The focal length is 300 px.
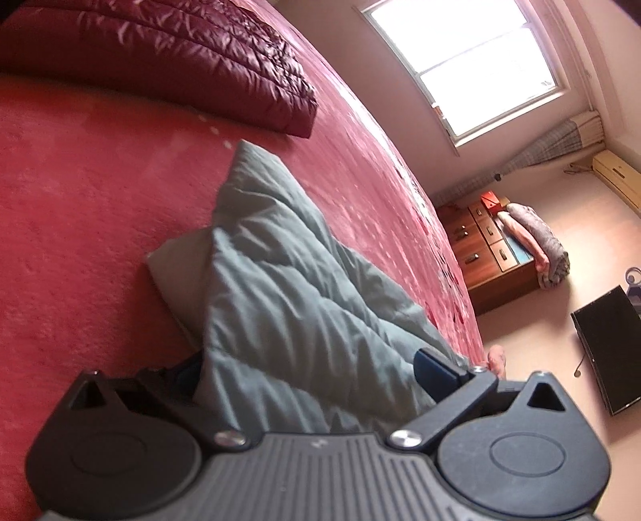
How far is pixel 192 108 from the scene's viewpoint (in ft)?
0.672

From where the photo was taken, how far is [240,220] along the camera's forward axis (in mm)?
122

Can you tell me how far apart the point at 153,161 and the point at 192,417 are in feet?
0.509

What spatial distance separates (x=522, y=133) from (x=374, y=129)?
6.725 ft

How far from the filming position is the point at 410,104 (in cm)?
194.2

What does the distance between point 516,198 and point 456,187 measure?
62.1 cm

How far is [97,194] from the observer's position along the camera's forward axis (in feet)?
0.375

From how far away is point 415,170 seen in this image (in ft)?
7.611

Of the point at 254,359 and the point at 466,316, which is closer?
the point at 254,359

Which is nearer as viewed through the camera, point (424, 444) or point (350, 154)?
point (424, 444)

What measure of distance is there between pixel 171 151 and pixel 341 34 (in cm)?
222.2

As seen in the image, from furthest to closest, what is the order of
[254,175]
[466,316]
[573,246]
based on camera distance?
[573,246] > [466,316] > [254,175]

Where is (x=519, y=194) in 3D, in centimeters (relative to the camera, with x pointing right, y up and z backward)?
(184.0, 81.6, -220.4)

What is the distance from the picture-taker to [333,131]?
469mm

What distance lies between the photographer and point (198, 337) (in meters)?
0.125

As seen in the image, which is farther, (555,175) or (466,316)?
(555,175)

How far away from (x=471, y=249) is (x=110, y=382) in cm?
217.7

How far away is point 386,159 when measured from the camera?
78.9cm

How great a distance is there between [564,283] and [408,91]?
1.786 m

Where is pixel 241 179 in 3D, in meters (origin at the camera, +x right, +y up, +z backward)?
(-0.036, 0.049, -0.132)

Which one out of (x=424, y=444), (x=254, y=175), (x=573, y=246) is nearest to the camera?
(x=424, y=444)

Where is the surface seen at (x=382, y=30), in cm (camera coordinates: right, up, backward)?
(45.6, 181.3, -153.5)

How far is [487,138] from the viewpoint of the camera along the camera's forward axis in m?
2.029
